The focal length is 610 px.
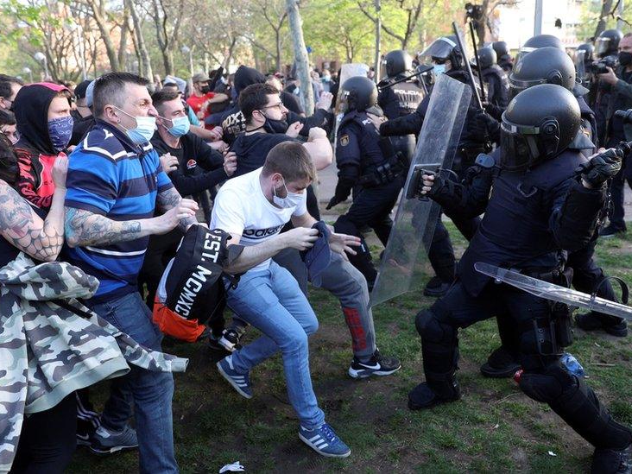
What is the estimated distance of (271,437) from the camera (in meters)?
3.50

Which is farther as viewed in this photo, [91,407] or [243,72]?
[243,72]

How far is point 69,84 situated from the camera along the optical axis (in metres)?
9.69

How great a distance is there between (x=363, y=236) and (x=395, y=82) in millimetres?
1813

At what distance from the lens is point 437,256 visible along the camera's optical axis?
5296 millimetres

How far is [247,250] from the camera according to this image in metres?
2.98

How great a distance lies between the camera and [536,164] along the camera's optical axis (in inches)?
119

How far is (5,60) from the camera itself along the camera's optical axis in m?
41.5

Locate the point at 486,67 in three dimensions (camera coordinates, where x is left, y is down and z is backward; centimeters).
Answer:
(-174, -173, -622)

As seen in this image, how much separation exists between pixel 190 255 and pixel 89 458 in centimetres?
155

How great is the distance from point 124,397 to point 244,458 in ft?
2.43

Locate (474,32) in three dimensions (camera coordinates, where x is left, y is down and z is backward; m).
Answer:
(-1.06, -1.37, -4.08)

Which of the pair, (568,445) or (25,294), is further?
(568,445)

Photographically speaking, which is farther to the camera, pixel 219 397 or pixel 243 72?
pixel 243 72

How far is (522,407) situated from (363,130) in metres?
2.73

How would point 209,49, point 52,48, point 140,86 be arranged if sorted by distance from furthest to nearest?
1. point 209,49
2. point 52,48
3. point 140,86

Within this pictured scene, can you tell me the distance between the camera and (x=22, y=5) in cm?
1214

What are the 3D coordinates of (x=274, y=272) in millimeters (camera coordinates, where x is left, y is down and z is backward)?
(237, 204, -3488)

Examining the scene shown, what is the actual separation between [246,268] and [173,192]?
1.82 feet

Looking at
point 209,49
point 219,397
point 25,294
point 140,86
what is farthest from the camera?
point 209,49

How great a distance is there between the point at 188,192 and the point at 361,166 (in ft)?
5.15

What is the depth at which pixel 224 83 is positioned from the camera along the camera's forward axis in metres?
13.0

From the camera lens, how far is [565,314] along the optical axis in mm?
2982
